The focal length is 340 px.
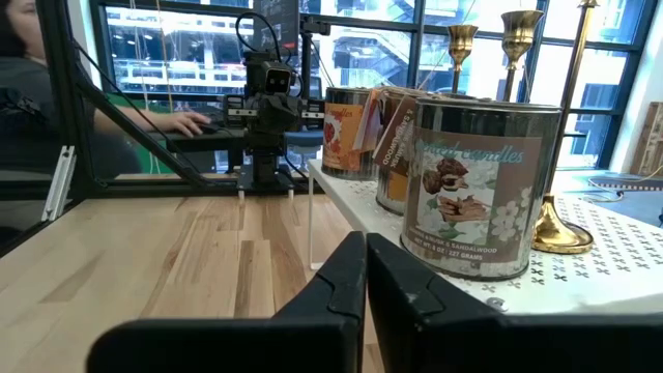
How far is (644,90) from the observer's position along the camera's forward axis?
14.304 feet

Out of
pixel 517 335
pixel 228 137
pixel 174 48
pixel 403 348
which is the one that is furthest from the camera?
pixel 174 48

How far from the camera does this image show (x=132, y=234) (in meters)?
0.535

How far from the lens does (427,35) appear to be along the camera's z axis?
3.757 metres

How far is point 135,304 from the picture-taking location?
0.377m

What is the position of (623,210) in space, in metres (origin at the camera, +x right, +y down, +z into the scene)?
(2.750, 0.239, 3.194)

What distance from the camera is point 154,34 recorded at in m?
3.228

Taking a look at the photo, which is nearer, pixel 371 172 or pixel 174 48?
pixel 371 172

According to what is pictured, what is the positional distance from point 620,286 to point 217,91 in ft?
12.098

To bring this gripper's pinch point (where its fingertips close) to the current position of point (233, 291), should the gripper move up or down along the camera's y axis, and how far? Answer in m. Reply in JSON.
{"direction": "down", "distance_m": 0.112}

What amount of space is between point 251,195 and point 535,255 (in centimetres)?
62.3

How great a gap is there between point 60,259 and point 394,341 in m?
0.553

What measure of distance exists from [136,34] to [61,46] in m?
3.246

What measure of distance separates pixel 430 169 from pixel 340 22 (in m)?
3.815

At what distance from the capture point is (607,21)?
4.181 metres

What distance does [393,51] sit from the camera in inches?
145.35

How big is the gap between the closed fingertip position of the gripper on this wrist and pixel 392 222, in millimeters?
140

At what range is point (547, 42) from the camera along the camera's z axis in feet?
13.545

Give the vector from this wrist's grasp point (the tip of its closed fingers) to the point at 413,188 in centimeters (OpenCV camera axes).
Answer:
(3.2, -1.7, 8.0)

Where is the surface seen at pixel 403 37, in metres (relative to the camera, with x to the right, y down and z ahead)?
(0.720, -1.633, 3.671)

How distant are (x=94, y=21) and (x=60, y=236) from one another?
11.806ft

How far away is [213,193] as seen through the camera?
72.8 centimetres

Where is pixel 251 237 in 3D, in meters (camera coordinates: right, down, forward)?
(-0.143, 0.085, 0.550)

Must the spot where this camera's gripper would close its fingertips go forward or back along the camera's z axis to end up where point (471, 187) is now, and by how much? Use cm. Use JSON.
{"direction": "forward", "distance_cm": 5.3}

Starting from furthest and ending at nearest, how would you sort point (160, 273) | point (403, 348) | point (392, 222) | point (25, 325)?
point (160, 273)
point (25, 325)
point (392, 222)
point (403, 348)

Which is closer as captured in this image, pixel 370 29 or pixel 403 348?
pixel 403 348
